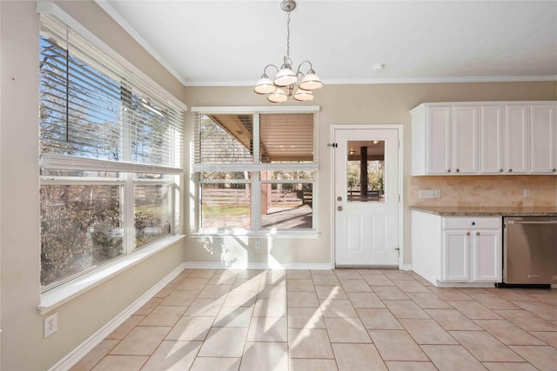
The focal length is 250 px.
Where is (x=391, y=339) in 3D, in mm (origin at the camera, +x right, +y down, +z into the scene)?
(901, 1231, 2025)

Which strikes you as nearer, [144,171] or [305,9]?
[305,9]

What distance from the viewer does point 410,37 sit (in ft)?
8.40

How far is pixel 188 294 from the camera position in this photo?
112 inches

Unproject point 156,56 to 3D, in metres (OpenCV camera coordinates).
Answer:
(-1.38, -1.46, 2.87)

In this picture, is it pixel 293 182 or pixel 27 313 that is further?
pixel 293 182

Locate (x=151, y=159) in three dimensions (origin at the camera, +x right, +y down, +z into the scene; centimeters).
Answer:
(-141, -29, 282)

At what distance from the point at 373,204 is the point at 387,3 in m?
2.41

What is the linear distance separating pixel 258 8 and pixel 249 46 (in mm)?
606

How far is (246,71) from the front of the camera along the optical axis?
3336mm

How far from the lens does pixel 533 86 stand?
3521 mm

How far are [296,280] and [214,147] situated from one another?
218cm

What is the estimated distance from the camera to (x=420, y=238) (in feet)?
11.2

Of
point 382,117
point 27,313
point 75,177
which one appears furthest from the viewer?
point 382,117

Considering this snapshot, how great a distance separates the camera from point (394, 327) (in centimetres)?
219

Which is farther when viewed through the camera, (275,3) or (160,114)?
(160,114)

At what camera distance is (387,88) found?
3.61 m

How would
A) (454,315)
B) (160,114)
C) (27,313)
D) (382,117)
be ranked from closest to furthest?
(27,313), (454,315), (160,114), (382,117)

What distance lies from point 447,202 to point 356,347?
2.61 metres

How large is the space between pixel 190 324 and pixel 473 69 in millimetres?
4380

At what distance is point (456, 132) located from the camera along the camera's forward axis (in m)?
3.24

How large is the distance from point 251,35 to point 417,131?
248cm

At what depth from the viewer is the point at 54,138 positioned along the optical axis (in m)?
1.66
